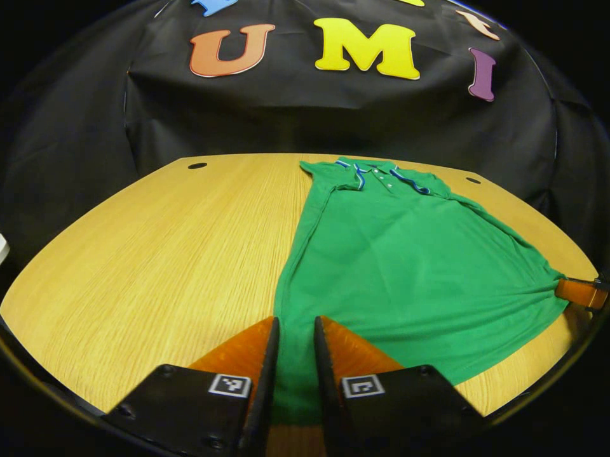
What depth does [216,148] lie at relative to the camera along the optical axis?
613 mm

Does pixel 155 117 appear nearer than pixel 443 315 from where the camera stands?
No

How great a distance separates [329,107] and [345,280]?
0.616 meters

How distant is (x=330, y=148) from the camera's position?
2.081 ft

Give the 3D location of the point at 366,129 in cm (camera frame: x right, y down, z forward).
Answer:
(20.6, -37.3, 58.0)

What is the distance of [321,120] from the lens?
573 mm

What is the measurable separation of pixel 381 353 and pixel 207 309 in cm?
12.9

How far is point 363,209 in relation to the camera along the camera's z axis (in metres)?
0.278

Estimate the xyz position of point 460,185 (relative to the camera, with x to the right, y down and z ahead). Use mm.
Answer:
(421, -135, 419)

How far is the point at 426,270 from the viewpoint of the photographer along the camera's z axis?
0.180 meters

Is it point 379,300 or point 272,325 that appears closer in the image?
point 272,325

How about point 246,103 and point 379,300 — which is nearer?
point 379,300

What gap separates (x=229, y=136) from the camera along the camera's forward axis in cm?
59.3

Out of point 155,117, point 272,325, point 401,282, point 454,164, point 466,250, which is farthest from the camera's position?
point 454,164

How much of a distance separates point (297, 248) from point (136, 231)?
223 millimetres

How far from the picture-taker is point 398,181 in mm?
384

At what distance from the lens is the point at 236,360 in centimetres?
7.7

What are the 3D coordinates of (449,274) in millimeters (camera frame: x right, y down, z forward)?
(155, 54, 173)

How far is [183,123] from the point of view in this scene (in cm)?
53.4

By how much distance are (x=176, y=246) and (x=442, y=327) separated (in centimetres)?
27.7

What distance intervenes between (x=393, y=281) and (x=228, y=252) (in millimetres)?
163

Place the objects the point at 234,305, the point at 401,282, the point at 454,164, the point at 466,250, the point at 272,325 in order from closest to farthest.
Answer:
the point at 272,325
the point at 234,305
the point at 401,282
the point at 466,250
the point at 454,164

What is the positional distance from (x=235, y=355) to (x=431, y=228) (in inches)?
10.71
